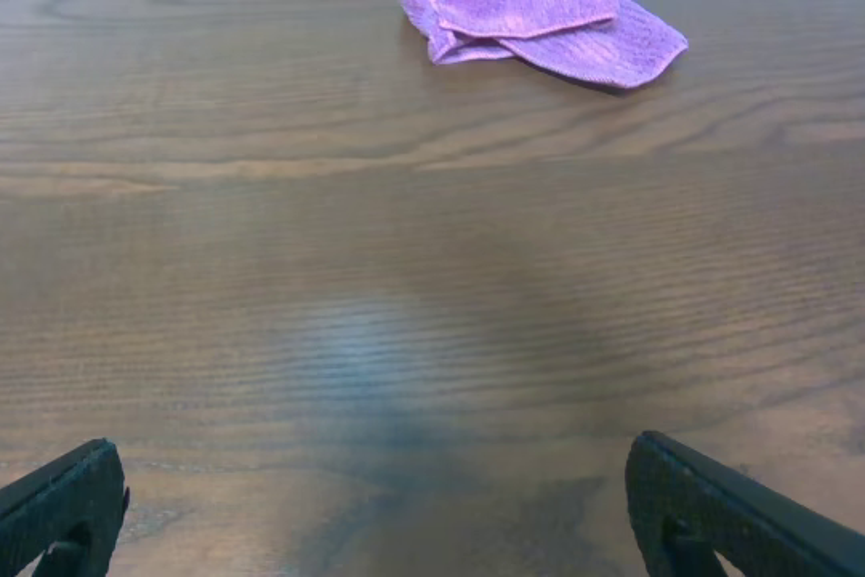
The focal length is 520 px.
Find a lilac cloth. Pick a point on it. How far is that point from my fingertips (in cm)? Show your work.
Where the fingertips would meet: at (362, 477), depth ≈ 9.5 cm
Lilac cloth: at (598, 40), depth ≈ 35.8 cm
Ahead = object depth - fingertip depth = 35.8 - 9.5 = 26.3 cm
Right of the fingertips ≈ 16.3 cm
Down from the fingertips ≈ -20.5 cm
Distance = √(ahead² + right² + down²) = √(26.3² + 16.3² + (-20.5)²) = 37.1 cm
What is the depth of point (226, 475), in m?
0.203
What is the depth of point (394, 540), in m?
0.187
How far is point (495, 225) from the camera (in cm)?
27.5
